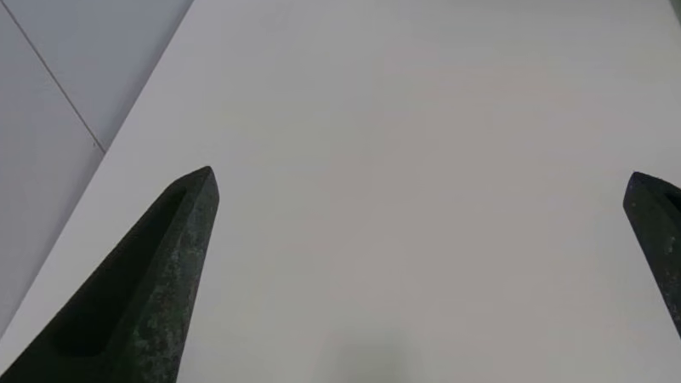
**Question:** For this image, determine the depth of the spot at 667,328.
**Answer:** 24.7 cm

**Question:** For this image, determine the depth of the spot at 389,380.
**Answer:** 25.6 cm

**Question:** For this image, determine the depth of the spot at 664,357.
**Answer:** 23.9 cm

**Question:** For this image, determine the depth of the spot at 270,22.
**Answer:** 48.2 cm

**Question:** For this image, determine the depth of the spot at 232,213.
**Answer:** 34.2 cm

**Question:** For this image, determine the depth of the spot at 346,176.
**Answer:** 34.6 cm

